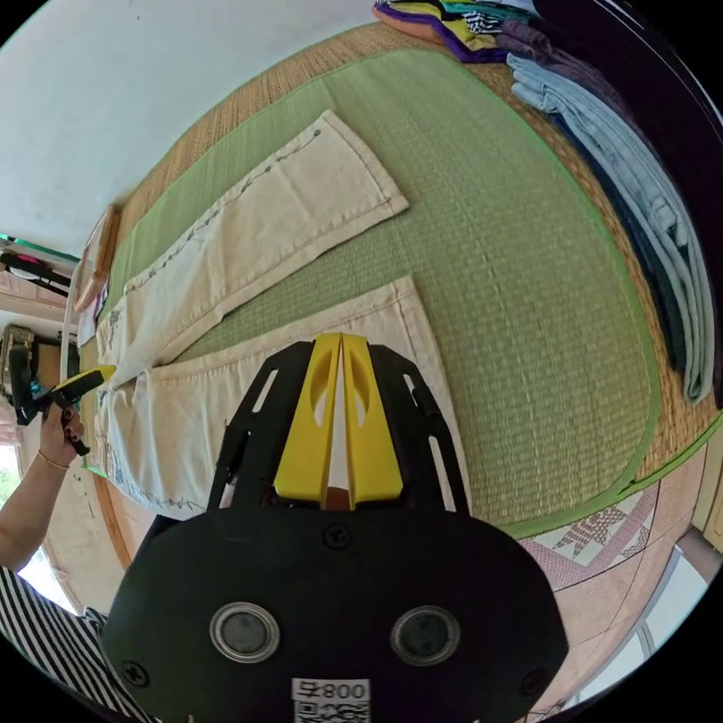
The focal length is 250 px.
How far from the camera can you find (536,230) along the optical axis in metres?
0.166

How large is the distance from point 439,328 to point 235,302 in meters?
0.230

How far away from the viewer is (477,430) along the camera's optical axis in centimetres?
17.5

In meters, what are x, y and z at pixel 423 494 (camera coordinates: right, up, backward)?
(0.017, -0.036, -0.061)

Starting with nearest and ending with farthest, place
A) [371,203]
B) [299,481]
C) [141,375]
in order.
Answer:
[299,481] < [371,203] < [141,375]

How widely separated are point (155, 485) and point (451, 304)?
49.1cm

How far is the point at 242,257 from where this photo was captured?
27.0cm

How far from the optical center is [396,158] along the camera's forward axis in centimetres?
21.1

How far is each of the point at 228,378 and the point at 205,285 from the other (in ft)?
0.466

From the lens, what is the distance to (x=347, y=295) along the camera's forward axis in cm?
22.1

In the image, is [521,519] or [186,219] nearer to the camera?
[521,519]

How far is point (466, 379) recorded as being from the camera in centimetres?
18.2

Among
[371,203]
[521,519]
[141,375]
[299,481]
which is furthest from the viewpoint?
[141,375]

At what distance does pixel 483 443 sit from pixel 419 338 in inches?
3.73

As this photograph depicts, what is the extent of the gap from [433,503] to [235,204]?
405 millimetres

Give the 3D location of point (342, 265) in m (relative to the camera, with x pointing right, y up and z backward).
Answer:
(-0.018, 0.091, -0.225)

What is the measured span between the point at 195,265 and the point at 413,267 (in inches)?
12.59

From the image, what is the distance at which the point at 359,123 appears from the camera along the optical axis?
22.9 cm

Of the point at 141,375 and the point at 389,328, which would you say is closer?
the point at 389,328

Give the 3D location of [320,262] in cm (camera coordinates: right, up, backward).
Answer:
(-4.0, 9.8, -23.4)

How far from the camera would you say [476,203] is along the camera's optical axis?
0.184 metres

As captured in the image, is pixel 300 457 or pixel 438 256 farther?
pixel 438 256

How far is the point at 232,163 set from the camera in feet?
1.017
